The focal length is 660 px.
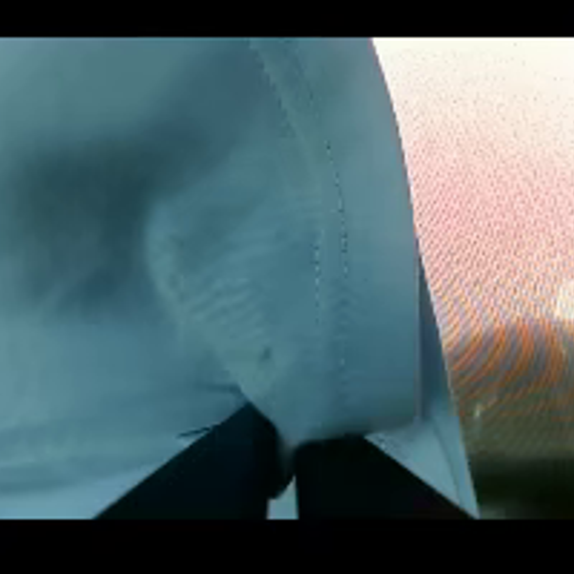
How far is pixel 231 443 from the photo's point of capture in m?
0.127

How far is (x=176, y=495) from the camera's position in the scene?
10.3 centimetres

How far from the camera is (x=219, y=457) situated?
4.72 inches

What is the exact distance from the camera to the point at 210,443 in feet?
0.417

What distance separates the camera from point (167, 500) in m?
0.101
